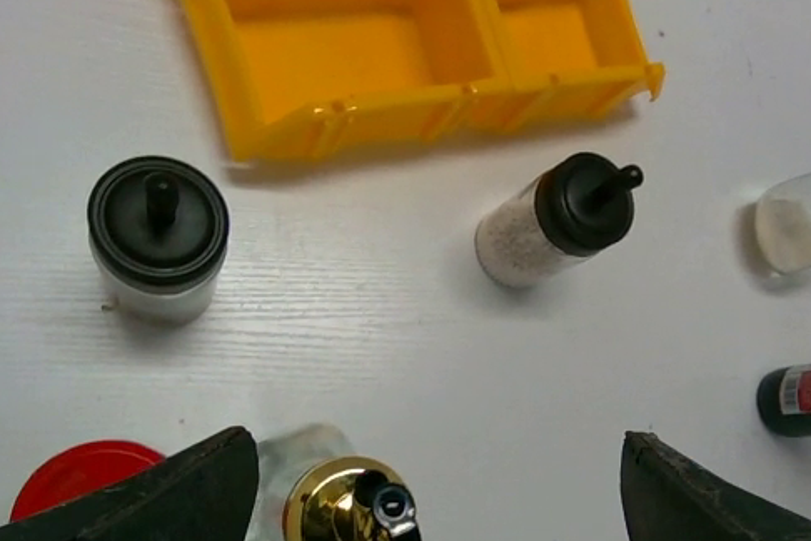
The yellow tray seen at column 329, row 57 is positioned to the gripper's left.
In the gripper's forward direction, the gap from the tips to the yellow tray seen at column 329, row 57 measures 38 cm.
